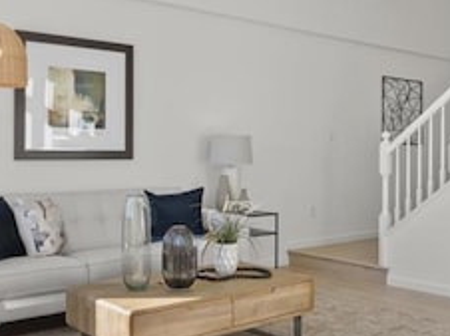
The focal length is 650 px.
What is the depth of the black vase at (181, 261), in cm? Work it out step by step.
Edges: (179, 224), (179, 289)
True size ≈ 35.5 cm
Apparent size = 289 − 224 = 65 px
Distance from the camera = focal length × true size ÷ apparent size = 650 × 35.5 ÷ 65 = 355.0 cm
